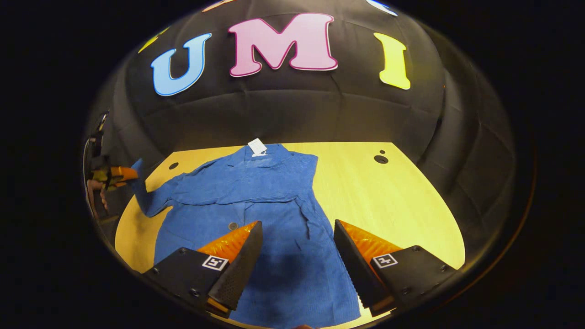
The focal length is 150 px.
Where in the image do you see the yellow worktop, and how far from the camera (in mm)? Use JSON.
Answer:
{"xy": [388, 196], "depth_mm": 306}

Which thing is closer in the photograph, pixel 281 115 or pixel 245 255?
pixel 245 255

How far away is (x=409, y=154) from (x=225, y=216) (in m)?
0.873

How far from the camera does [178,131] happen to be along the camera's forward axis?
0.494m

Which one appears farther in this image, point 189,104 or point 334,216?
point 189,104

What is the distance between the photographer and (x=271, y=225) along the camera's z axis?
0.244 metres

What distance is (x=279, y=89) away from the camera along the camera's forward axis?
1.384 ft

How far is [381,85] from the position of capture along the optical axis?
369 mm

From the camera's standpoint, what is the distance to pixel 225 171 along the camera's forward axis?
438mm

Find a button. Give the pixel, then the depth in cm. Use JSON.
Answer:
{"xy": [232, 225], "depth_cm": 24.2}

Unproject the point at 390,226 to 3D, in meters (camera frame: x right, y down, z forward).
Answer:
(0.203, 0.139, 0.233)

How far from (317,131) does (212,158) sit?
439 mm

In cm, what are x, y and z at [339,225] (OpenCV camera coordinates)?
(4.5, 6.3, 12.7)

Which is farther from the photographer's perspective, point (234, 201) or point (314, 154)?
point (314, 154)

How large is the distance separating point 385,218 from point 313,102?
449 mm

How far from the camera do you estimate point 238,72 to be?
0.365 meters

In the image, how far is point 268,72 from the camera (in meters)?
0.373

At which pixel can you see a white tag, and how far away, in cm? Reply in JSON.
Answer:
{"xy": [257, 146], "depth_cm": 52.8}

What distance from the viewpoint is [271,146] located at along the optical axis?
53.4 centimetres

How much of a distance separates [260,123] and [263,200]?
1.162 ft

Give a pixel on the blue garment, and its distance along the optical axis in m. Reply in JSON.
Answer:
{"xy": [256, 201], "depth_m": 0.296}
